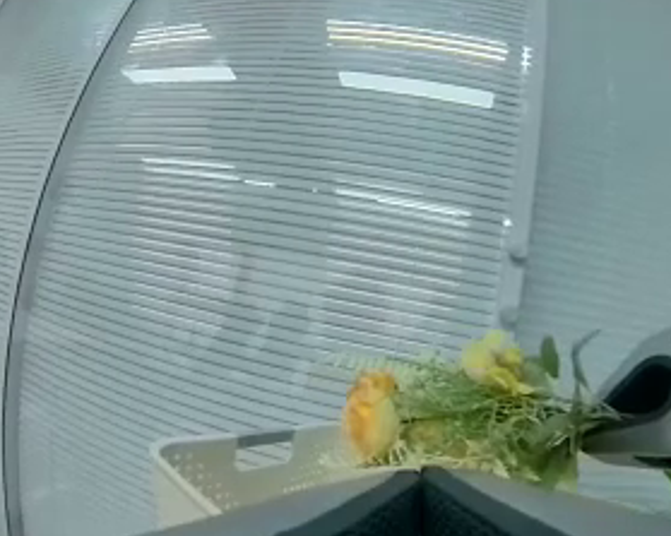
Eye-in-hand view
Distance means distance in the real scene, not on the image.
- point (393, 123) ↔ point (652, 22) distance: 73.4 centimetres
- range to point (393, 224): 61.6 centimetres
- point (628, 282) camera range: 50.3 centimetres
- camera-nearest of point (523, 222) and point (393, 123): Point (523, 222)
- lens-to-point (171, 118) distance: 77.7 centimetres
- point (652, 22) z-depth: 59.1 centimetres
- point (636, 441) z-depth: 15.6 centimetres
